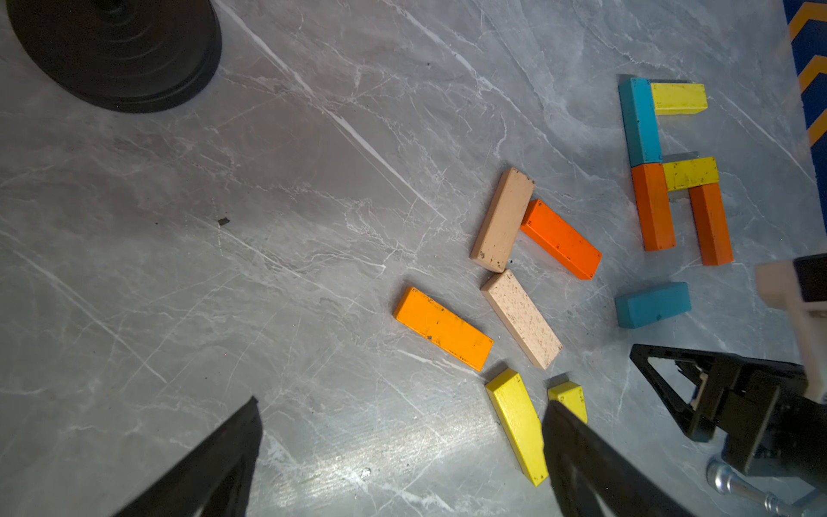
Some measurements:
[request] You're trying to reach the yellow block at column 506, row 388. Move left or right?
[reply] right
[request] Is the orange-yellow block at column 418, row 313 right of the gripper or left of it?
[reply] right
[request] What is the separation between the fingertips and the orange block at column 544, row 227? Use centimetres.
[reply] 23.0
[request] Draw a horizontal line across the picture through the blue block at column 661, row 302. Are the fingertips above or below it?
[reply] below
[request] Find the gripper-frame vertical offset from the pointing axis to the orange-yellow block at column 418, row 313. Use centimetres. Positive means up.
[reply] -5.6
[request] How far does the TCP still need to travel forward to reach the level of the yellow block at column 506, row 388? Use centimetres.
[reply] 11.0
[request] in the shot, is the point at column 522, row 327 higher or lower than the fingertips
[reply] higher
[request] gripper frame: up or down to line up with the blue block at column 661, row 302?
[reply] down
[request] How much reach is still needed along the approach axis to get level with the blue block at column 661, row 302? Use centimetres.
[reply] 18.8
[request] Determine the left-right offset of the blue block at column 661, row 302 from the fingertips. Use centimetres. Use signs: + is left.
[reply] -27.2
